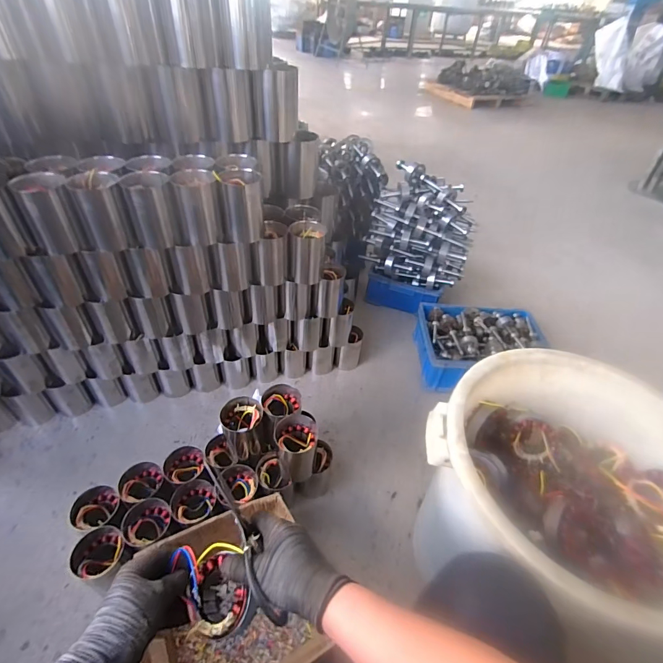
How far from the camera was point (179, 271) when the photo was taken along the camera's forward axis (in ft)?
2.78

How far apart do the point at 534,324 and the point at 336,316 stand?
68.7cm

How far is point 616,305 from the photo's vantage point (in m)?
1.53

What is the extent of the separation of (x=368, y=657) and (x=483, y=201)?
2307 millimetres

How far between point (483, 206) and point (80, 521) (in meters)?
2.27

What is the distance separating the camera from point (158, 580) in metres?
0.43

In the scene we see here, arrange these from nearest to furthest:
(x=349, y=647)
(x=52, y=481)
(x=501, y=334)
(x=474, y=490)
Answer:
(x=349, y=647), (x=474, y=490), (x=52, y=481), (x=501, y=334)

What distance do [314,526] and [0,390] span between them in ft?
2.77

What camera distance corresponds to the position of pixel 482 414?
27.15 inches

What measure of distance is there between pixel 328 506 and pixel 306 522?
2.64 inches

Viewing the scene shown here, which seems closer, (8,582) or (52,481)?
(8,582)

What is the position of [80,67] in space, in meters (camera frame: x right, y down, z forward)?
(-0.533, -0.562, 0.792)

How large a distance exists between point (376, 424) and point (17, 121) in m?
1.14

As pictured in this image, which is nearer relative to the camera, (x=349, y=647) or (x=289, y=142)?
(x=349, y=647)

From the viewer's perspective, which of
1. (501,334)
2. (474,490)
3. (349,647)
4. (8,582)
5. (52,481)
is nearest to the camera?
(349,647)

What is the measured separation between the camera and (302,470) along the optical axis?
0.82 m

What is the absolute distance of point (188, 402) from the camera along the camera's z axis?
113.0 centimetres

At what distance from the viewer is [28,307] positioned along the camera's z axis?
2.649 feet

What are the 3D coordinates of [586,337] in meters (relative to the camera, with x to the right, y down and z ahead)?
(0.962, 0.022, 1.405)

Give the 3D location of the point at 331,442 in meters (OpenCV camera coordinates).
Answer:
(-0.001, 0.314, 1.055)

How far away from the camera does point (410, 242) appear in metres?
1.25

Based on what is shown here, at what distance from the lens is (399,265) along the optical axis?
1.31 metres

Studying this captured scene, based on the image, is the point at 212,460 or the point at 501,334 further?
the point at 501,334
